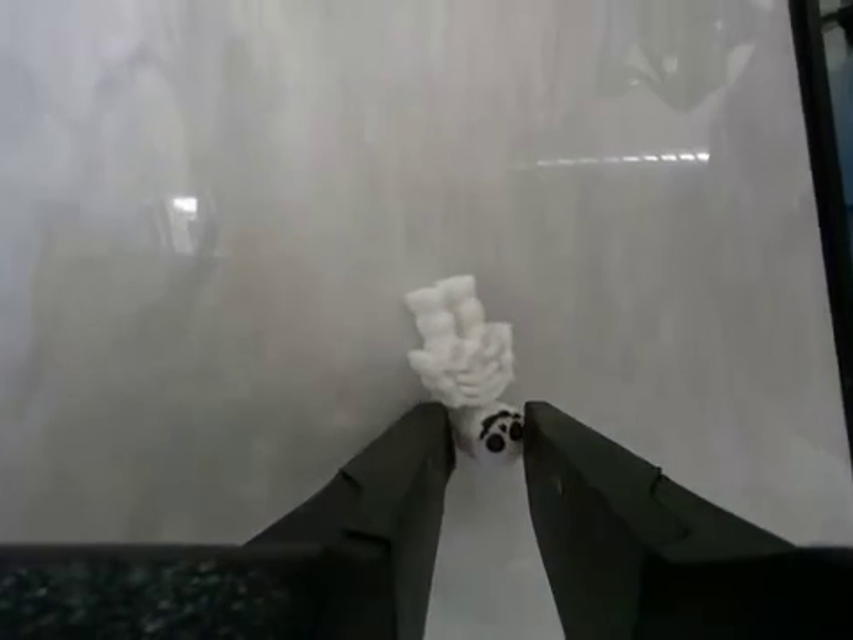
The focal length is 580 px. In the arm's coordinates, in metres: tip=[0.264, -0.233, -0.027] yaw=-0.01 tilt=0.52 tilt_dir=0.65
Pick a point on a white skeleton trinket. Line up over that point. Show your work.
White skeleton trinket: at (461, 358)
Spot straight below the gripper: (471, 423)
Offset right in the picture ≈ 0.001 m
Offset up in the picture ≈ 0.012 m
Picture right, in the arm's axes = (cos(yaw), sin(yaw)) = (cos(-0.01), sin(-0.01)) = (1.000, -0.010)
Picture up, in the arm's axes = (-sin(yaw), cos(yaw)) = (0.010, 1.000)
Move = offset right * picture right + offset up * picture up = 0.001 * (1.000, -0.010) + 0.012 * (0.010, 1.000) = (0.001, 0.012) m
Goal = tip + move = (0.264, -0.233) + (0.001, 0.012) = (0.265, -0.221) m
Length of the move = sqrt(0.001^2 + 0.012^2) = 0.012 m
Lined up already (within 0.02 m)? 0.012 < 0.02, so yes
